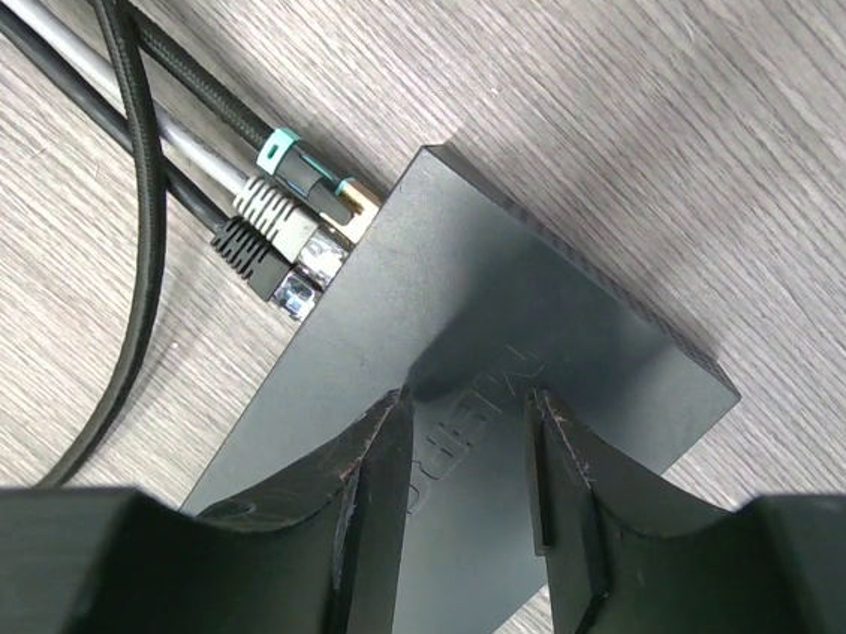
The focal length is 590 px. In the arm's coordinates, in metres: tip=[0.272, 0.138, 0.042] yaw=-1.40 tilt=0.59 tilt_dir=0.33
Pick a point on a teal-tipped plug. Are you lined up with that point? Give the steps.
Teal-tipped plug: pixel (300, 161)
Where the gripper would land: (472, 400)
Error right in the picture: about -0.045 m
Error up in the picture: about 0.059 m
Picture right, in the arm's axes = (cos(yaw), sin(yaw)) = (cos(-1.40), sin(-1.40)) = (0.170, -0.985)
Picture up, in the arm's axes = (-sin(yaw), cos(yaw)) = (0.985, 0.170)
Move = error right * picture right + error up * picture up = -0.045 * (0.170, -0.985) + 0.059 * (0.985, 0.170) = (0.050, 0.054) m
Goal = tip + move = (0.272, 0.138) + (0.050, 0.054) = (0.322, 0.192) m
Length of the move = sqrt(0.050^2 + 0.054^2) = 0.074 m
Lined up (within 0.02 m)? 0.074 >= 0.02, so no
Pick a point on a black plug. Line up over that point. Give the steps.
Black plug: pixel (249, 246)
Where the gripper would land: (472, 400)
Error right in the picture: about -0.061 m
Error up in the picture: about 0.038 m
Picture right, in the arm's axes = (cos(yaw), sin(yaw)) = (cos(-1.40), sin(-1.40)) = (0.170, -0.985)
Picture up, in the arm's axes = (-sin(yaw), cos(yaw)) = (0.985, 0.170)
Move = error right * picture right + error up * picture up = -0.061 * (0.170, -0.985) + 0.038 * (0.985, 0.170) = (0.027, 0.067) m
Goal = tip + move = (0.272, 0.138) + (0.027, 0.067) = (0.299, 0.205) m
Length of the move = sqrt(0.027^2 + 0.067^2) = 0.072 m
Lined up before the move (within 0.02 m)? 0.072 >= 0.02, so no
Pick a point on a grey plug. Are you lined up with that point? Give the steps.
Grey plug: pixel (270, 206)
Where the gripper would land: (472, 400)
Error right in the picture: about -0.053 m
Error up in the picture: about 0.049 m
Picture right, in the arm's axes = (cos(yaw), sin(yaw)) = (cos(-1.40), sin(-1.40)) = (0.170, -0.985)
Picture up, in the arm's axes = (-sin(yaw), cos(yaw)) = (0.985, 0.170)
Move = error right * picture right + error up * picture up = -0.053 * (0.170, -0.985) + 0.049 * (0.985, 0.170) = (0.039, 0.061) m
Goal = tip + move = (0.272, 0.138) + (0.039, 0.061) = (0.311, 0.199) m
Length of the move = sqrt(0.039^2 + 0.061^2) = 0.072 m
Lined up (within 0.02 m)? 0.072 >= 0.02, so no
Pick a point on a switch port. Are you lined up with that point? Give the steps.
Switch port: pixel (369, 249)
Where the gripper would land: (472, 400)
Error right in the picture: about -0.026 m
Error up in the picture: about 0.039 m
Picture right, in the arm's axes = (cos(yaw), sin(yaw)) = (cos(-1.40), sin(-1.40)) = (0.170, -0.985)
Picture up, in the arm's axes = (-sin(yaw), cos(yaw)) = (0.985, 0.170)
Move = error right * picture right + error up * picture up = -0.026 * (0.170, -0.985) + 0.039 * (0.985, 0.170) = (0.034, 0.032) m
Goal = tip + move = (0.272, 0.138) + (0.034, 0.032) = (0.306, 0.170) m
Length of the move = sqrt(0.034^2 + 0.032^2) = 0.047 m
Lined up (within 0.02 m)? 0.047 >= 0.02, so no
